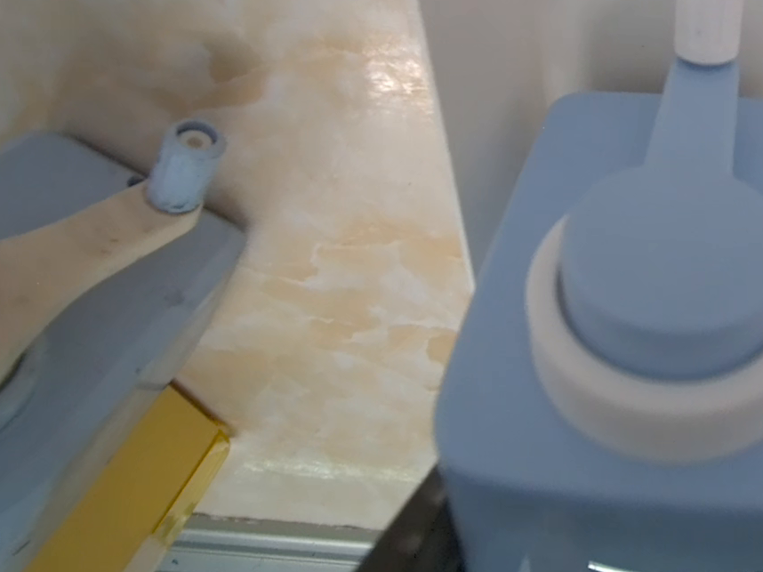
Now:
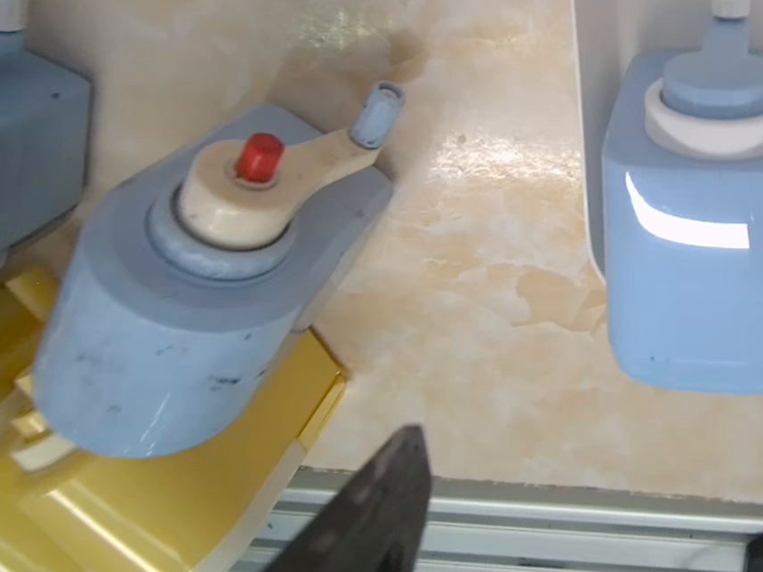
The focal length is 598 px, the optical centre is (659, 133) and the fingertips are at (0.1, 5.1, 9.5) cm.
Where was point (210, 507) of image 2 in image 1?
out of view
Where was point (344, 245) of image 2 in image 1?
[148, 352]
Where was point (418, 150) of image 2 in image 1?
[275, 192]
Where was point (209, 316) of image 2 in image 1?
out of view
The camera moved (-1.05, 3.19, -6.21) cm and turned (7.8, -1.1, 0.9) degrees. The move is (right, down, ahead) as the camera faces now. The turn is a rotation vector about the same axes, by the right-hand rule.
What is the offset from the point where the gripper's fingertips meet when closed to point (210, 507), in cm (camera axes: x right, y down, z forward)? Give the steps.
In image 1: out of view, so can't triangulate
Depth by eye ≈ 19.7 cm
Right of the camera ≈ -14.8 cm
Down from the camera ≈ 11.5 cm
From the fingertips = (right, down, depth) - fingertips = (-14.8, 11.5, 19.7) - (0.1, 5.1, 9.5) = (-14.9, 6.4, 10.2) cm
Would the fingertips close on that exact spot? no
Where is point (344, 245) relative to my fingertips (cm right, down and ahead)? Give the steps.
In image 1: (148, 352)
Lens distortion: small
With the camera's turn undone = (148, 352) rotated by (-7.8, 1.1, -0.9) degrees = (141, 454)
Shift in y = 454 - 245 = 209 px
Pixels from centre = 454 - 133 = 321 px
Depth = (focal length · move down - pixels from centre · move ahead) / shift = (598 · 3.19 - 321 · (-6.21)) / 209 = (1907.62 - (-1993.41)) / 209 = 3901.03 / 209 = 18.7 cm
Right of the camera ≈ -9.8 cm
Down from the camera ≈ 3.3 cm
From the fingertips = (right, down, depth) - fingertips = (-9.8, 3.3, 18.7) - (0.1, 5.1, 9.5) = (-9.9, -1.8, 9.2) cm
Would the fingertips close on that exact spot? no
